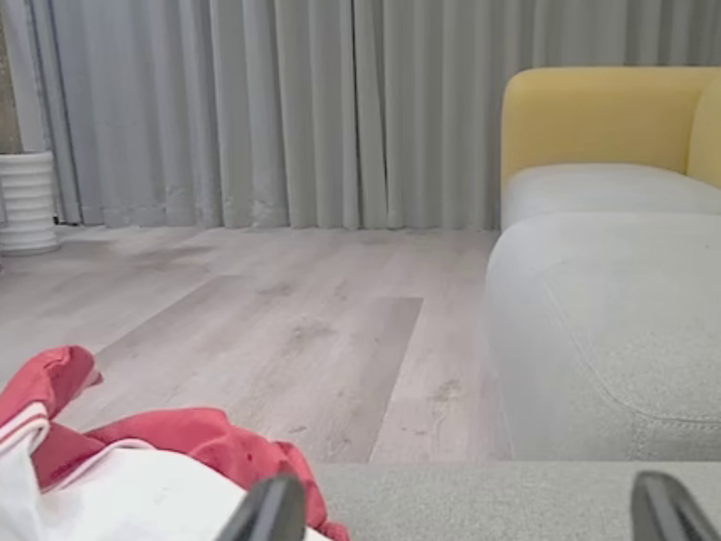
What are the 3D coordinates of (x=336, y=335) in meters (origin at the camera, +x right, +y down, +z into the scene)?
(-0.055, 0.165, 2.098)

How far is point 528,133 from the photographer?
2948 mm

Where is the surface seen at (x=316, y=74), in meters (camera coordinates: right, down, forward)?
(-0.168, -0.818, 3.792)

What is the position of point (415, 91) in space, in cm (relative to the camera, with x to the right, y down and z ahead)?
(25.5, -75.4, 374.6)

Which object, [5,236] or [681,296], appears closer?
[681,296]

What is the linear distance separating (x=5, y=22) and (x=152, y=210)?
0.908 meters

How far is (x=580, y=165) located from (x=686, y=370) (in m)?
2.198

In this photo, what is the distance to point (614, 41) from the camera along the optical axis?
11.780 feet

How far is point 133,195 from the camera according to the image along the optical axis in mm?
3992

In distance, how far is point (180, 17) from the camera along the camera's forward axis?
3.830 metres

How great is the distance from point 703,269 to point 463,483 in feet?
2.204

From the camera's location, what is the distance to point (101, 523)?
0.844ft

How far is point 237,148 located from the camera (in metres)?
3.898

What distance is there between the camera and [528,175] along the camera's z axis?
2.683 meters

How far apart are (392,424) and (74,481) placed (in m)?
1.246

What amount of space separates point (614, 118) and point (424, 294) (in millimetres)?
930

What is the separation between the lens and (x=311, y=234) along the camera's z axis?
3.653m

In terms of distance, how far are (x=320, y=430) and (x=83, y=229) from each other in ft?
8.854

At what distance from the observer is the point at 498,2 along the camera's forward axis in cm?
363.5
